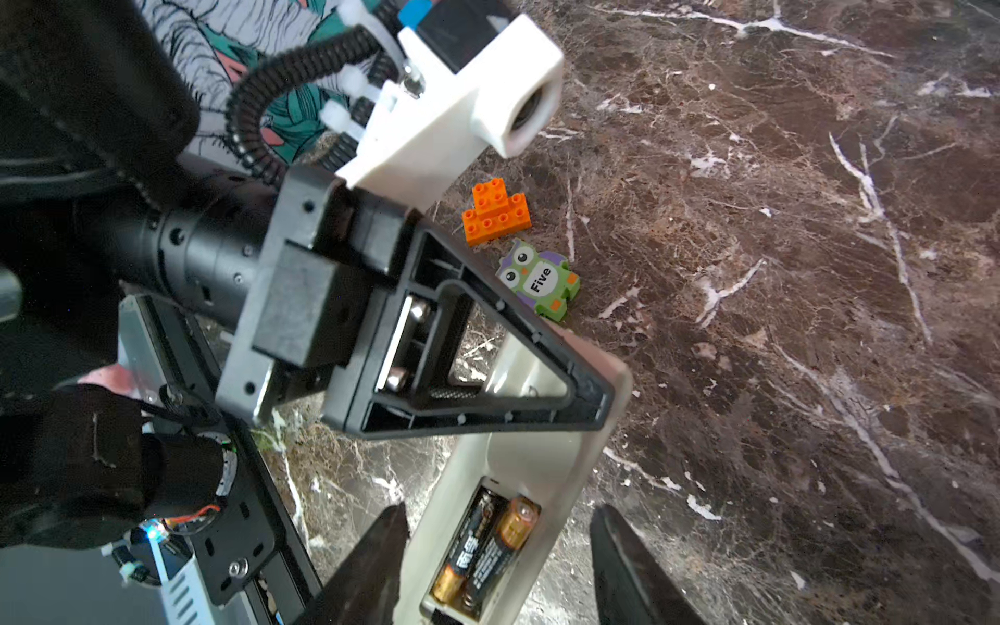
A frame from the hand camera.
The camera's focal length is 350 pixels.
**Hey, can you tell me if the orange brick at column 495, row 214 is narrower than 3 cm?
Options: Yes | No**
No

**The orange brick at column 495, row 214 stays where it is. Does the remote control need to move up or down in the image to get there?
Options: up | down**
up

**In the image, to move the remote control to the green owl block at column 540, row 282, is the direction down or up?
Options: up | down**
up

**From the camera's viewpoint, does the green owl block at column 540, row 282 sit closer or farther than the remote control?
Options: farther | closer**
farther

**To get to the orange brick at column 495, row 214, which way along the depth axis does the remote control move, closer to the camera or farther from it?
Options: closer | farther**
farther

